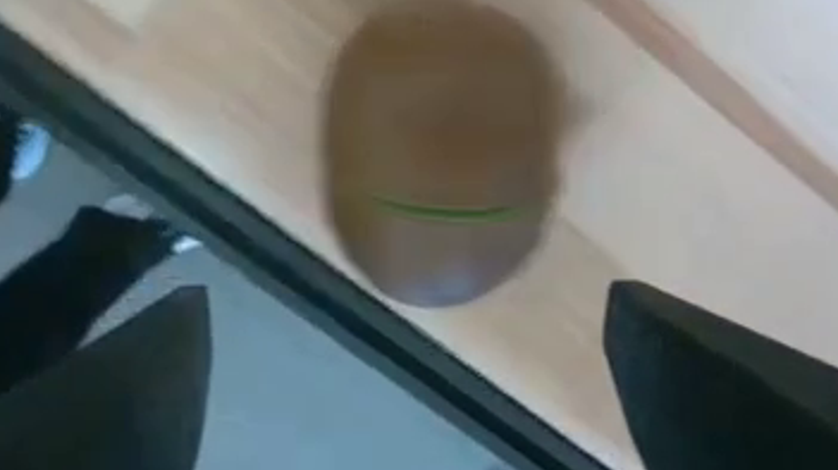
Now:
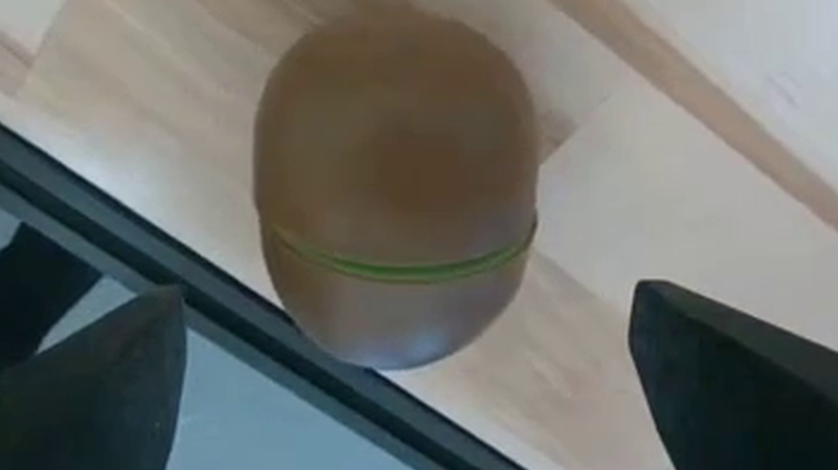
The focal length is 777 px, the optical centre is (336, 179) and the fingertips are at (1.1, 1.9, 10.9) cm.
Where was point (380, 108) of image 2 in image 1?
[430, 87]
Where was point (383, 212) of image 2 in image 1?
[427, 163]
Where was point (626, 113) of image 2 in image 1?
[648, 98]
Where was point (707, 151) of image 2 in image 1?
[720, 134]
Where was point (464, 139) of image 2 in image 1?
[499, 107]
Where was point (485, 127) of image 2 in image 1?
[517, 105]
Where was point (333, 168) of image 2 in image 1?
[387, 125]
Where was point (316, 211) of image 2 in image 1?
[371, 161]
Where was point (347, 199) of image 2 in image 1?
[398, 154]
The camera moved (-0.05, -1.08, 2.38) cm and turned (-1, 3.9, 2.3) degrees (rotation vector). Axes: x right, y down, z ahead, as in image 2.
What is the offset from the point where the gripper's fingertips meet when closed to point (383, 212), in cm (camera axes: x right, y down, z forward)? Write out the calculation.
In image 1: (427, 163)
Lens distortion: small
Without the rotation = (427, 163) rotated by (1, -3.9, -2.3) degrees = (373, 147)
Shift in y = 147 - 212 = -65 px
Pixels from centre = 147 - 179 = -32 px
Depth = (focal length * move down - pixels from centre * move ahead) / shift = (777 * (-1.08) - (-32) * 2.38) / (-65) = (-839.16 - (-76.16)) / (-65) = -763 / (-65) = 11.7 cm
Right of the camera = (x - centre x) * depth / focal length = (383 - 336) * 11.7 / 777 = 0.7 cm
Down from the camera = (y - centre y) * depth / focal length = (212 - 179) * 11.7 / 777 = 0.5 cm
Offset = (right, down, depth) - fingertips = (0.7, 0.5, 11.7) - (1.1, 1.9, 10.9) = (-0.4, -1.4, 0.8) cm
Between the fingers? maybe
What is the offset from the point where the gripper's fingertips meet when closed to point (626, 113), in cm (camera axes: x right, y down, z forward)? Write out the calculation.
In image 1: (648, 98)
Lens distortion: small
Without the rotation = (648, 98) rotated by (1, -3.9, -2.3) degrees = (585, 75)
Shift in x = 585 - 626 = -41 px
Pixels from centre = 585 - 336 = 249 px
Depth = (focal length * move right - pixels from centre * move ahead) / shift = (777 * (-0.05) - 249 * 2.38) / (-41) = (-38.85 - 592.62) / (-41) = -631.47 / (-41) = 15.4 cm
Right of the camera = (x - centre x) * depth / focal length = (626 - 336) * 15.4 / 777 = 5.7 cm
Down from the camera = (y - centre y) * depth / focal length = (113 - 179) * 15.4 / 777 = -1.3 cm
Offset = (right, down, depth) - fingertips = (5.7, -1.3, 15.4) - (1.1, 1.9, 10.9) = (4.6, -3.2, 4.5) cm
Between the fingers? no
